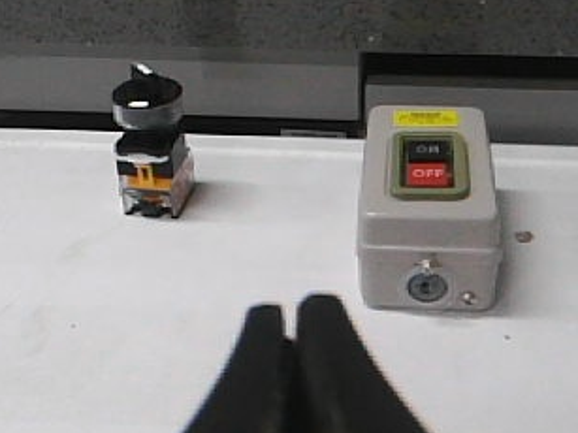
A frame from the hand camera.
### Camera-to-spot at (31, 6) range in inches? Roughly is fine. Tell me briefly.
It's roughly 20 inches from the lens.

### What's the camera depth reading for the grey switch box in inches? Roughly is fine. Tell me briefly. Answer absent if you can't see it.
Somewhere near 15 inches.

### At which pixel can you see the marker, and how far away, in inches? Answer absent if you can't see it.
absent

